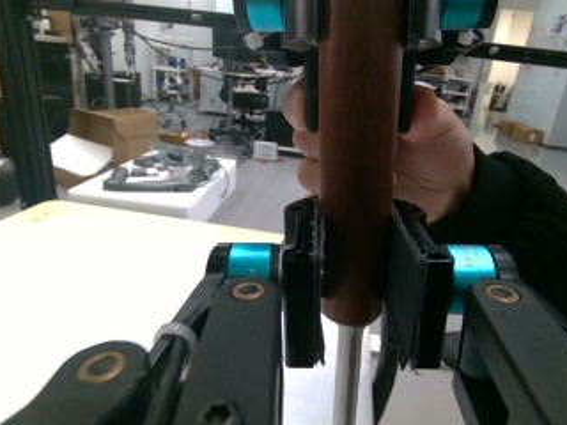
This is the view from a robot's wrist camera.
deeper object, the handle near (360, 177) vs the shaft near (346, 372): The shaft
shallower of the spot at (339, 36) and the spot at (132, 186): The spot at (339, 36)
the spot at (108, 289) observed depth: 47 centimetres
